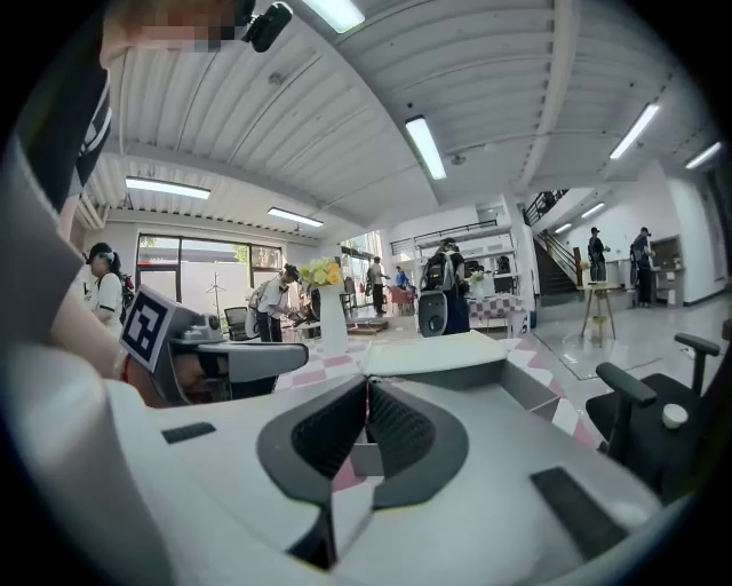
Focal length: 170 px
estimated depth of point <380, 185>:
9.8 feet
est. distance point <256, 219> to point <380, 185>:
9.5 feet
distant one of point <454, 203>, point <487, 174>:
point <454, 203>
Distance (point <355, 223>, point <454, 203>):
7.8 feet
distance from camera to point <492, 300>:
5.2 feet
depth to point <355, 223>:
13.5 feet
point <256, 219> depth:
11.4 feet
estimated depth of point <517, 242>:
8.6 feet
